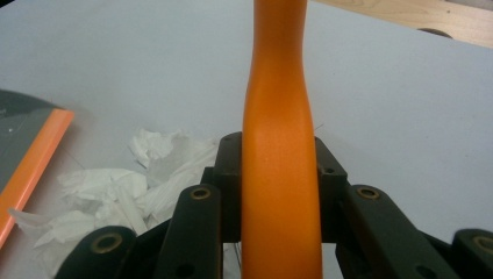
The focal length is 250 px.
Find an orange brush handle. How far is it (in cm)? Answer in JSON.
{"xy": [281, 249], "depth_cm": 6.7}
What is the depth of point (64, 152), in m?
0.220
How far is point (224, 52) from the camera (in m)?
0.269
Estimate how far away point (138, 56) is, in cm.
27.9
